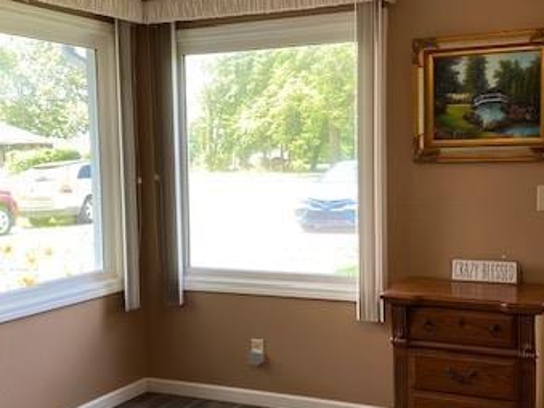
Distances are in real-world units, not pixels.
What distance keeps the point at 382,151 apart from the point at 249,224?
37.4 inches

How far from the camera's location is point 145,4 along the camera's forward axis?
13.8 feet

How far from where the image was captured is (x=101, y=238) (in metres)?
4.14

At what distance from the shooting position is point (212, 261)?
432cm

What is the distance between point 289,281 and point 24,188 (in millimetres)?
1482

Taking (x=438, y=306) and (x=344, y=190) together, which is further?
(x=344, y=190)

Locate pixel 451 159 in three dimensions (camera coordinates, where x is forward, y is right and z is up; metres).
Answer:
(3.58, 0.88, 0.22)

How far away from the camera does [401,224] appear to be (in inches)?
147

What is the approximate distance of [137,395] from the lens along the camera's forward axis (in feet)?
14.3

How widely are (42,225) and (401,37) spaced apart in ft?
6.75

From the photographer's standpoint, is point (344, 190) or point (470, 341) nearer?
point (470, 341)

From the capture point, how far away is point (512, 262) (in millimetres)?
3478

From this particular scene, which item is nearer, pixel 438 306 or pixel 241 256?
pixel 438 306

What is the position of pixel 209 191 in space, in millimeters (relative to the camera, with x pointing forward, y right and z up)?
(4306, -367, 70)

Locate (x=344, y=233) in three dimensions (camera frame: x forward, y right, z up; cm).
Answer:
(393, 39, -16)

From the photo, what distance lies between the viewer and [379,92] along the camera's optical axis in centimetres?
367

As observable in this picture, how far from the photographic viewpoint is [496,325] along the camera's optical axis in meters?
3.12

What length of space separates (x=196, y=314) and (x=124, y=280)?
1.55 ft

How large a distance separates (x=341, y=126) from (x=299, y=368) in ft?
4.44

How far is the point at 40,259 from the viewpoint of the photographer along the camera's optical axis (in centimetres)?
374

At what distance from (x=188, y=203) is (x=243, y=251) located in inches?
17.2
